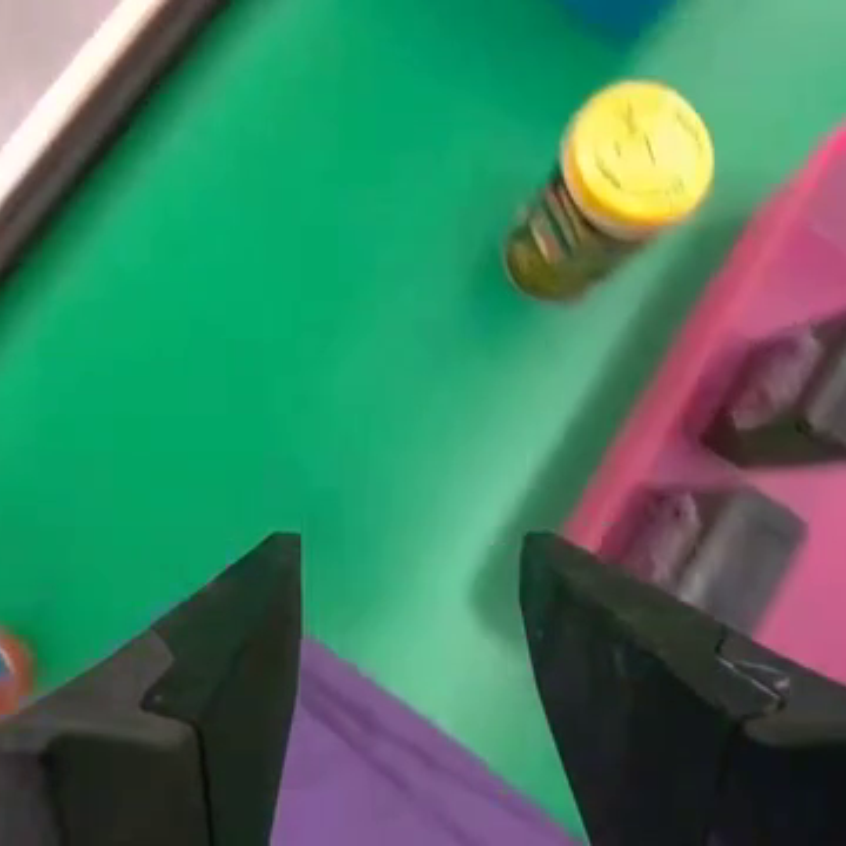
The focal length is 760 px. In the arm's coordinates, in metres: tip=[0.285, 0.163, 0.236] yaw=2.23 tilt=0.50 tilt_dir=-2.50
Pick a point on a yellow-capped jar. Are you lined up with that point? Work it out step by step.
Yellow-capped jar: pixel (628, 184)
Where the gripper would land: (365, 554)
Error right in the image ≈ 0.086 m
Error up in the image ≈ 0.123 m
Image right, in the arm's axes = (cos(yaw), sin(yaw)) = (cos(2.23), sin(2.23)) = (-0.612, 0.790)
Image up, in the arm's axes = (-sin(yaw), cos(yaw)) = (-0.790, -0.612)
Move = error right × image right + error up × image up = 0.086 × (-0.612, 0.790) + 0.123 × (-0.790, -0.612) = (-0.150, -0.007) m
New position = tip + move = (0.285, 0.163) + (-0.150, -0.007) = (0.135, 0.156) m
Distance to move = √((-0.150)² + (-0.007)²) = 0.150 m
Lined up (within 0.02 m)? 0.150 ≥ 0.02, so no
